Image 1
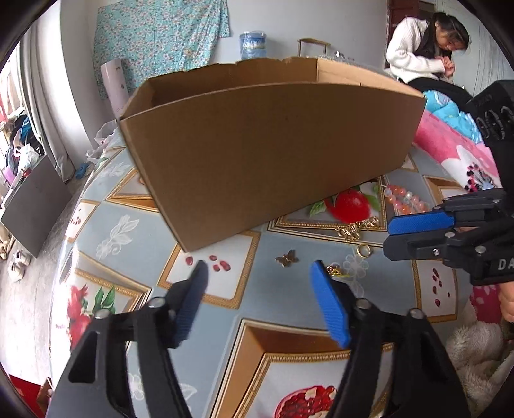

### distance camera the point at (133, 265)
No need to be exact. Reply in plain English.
Around 144 millimeters.

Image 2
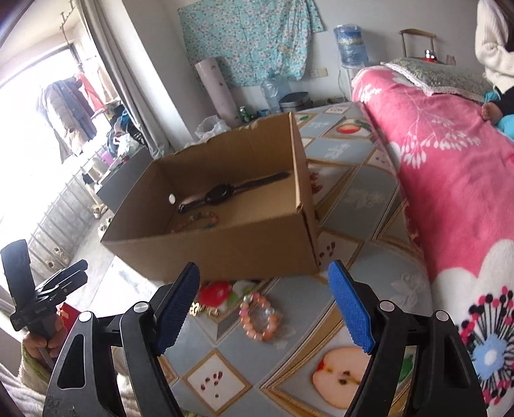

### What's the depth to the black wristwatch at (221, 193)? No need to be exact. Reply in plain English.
It's roughly 356 millimeters from the lens.

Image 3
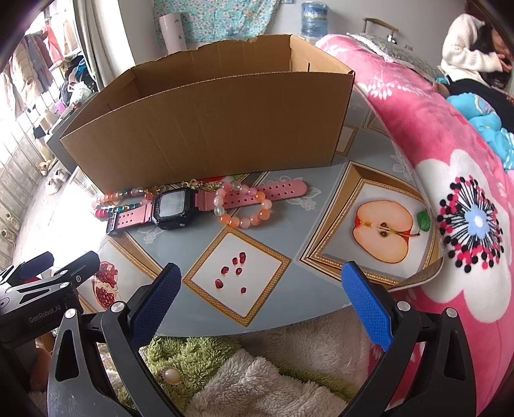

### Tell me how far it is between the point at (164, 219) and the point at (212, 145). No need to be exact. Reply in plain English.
Approximately 91 millimeters.

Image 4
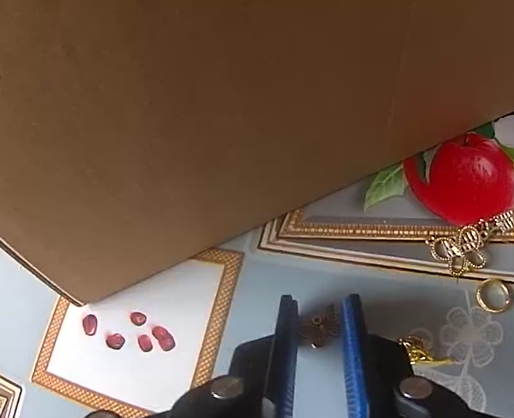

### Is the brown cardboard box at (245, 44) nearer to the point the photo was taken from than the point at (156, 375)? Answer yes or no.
Yes.

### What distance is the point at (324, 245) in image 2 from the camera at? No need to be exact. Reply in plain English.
Close to 224 millimeters.

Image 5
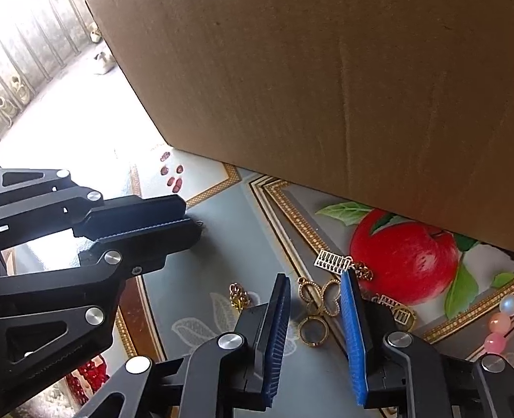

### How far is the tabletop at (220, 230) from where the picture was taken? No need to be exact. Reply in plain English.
Approximately 160 millimeters.

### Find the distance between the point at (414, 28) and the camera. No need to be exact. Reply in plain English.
About 58 millimeters from the camera.

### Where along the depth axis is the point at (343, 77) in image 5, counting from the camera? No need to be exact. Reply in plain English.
Maybe 85 millimeters.

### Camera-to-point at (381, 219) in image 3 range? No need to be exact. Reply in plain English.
180 millimeters.

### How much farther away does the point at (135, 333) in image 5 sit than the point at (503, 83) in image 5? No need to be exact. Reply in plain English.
97 millimeters.

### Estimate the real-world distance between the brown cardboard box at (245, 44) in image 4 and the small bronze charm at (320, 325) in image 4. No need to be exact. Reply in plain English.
I get 87 millimeters.

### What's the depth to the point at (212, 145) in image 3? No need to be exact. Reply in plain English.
The point at (212, 145) in image 3 sits about 194 millimeters away.

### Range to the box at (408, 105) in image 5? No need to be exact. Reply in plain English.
It's 80 millimeters away.

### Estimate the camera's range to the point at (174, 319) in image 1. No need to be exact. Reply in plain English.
Roughly 66 millimeters.

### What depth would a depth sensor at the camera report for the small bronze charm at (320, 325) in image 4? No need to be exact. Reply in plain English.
126 millimeters.

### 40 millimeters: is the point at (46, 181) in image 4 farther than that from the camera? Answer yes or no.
Yes.

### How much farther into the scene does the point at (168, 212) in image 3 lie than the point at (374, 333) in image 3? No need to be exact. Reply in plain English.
That's about 124 millimeters.

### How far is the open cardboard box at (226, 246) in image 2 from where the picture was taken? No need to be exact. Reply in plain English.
The camera is 185 millimeters from the open cardboard box at (226, 246) in image 2.

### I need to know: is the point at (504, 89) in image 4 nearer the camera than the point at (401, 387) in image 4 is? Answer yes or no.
No.

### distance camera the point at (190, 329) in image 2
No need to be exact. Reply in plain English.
Somewhere near 200 millimeters.

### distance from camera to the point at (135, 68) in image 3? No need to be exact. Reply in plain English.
The point at (135, 68) in image 3 sits about 235 millimeters away.

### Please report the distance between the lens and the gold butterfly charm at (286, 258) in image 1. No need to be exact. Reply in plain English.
It's about 146 millimeters away.

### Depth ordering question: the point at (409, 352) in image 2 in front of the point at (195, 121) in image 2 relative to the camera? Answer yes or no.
Yes.

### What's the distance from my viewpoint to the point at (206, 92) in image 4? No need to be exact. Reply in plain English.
It's 88 millimeters away.

